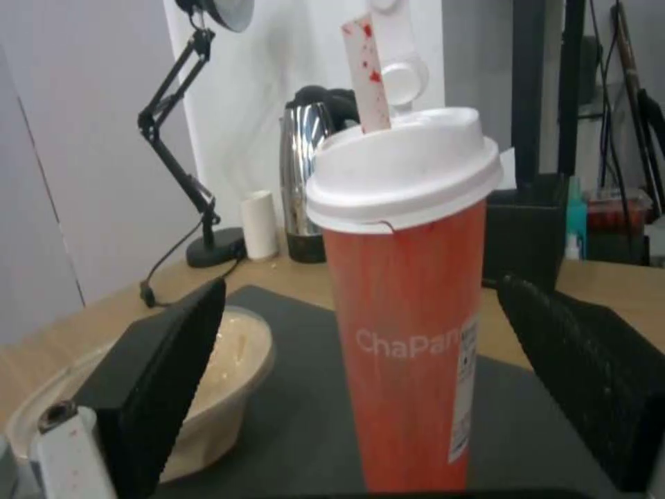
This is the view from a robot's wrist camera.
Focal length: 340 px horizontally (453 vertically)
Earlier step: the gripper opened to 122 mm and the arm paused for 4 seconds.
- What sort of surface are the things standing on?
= They are on a light wooden tabletop, partly covered by a dark mat.
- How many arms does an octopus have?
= Eight arms.
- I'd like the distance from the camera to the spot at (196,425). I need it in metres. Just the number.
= 0.228
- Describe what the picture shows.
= Two black gripper fingers are on either side of a tall red drink with a white lid and a straw, with a pale bowl, a black desk lamp and a shiny metal kettle on the table around it.
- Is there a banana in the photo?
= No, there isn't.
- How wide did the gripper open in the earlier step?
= The gripper opened to 122 mm.
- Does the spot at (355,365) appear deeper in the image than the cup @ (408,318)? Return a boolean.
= true
